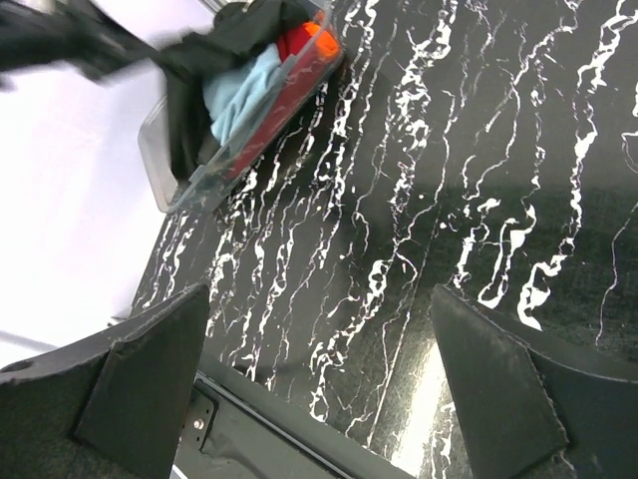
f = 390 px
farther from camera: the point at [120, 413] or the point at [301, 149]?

the point at [301, 149]

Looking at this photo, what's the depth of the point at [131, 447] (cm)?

It's roughly 9.0 cm from the lens.

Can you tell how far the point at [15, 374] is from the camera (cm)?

Depth: 6.9 cm.

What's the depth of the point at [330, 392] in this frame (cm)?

It's about 46.2 cm away.

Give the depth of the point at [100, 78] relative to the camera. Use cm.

It's about 49.5 cm away.

